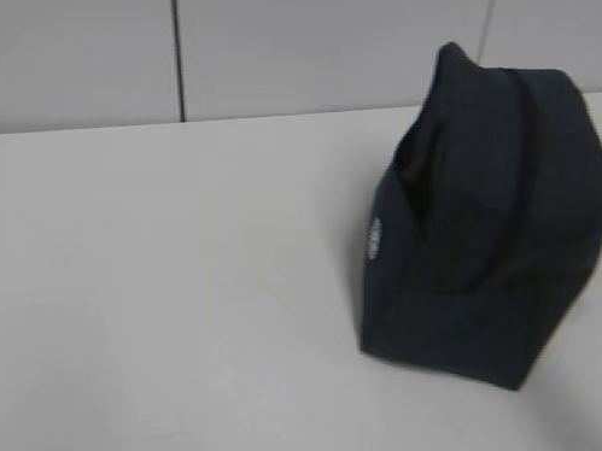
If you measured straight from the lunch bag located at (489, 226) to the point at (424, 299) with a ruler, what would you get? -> About 6.9cm
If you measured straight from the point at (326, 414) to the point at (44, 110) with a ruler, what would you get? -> About 46.7cm
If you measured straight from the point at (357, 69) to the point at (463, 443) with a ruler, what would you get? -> About 47.0cm
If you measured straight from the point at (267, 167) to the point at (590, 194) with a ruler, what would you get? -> About 34.7cm
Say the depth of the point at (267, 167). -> About 63.4cm
